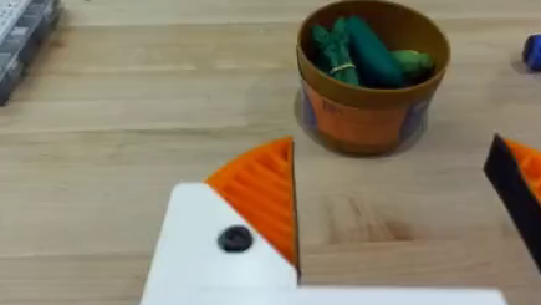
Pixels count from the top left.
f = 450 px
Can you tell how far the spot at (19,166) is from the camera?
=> Maybe 17.2 inches.
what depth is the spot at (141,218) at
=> Approximately 16.7 inches.
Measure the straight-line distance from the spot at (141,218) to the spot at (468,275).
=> Around 11.4 inches.
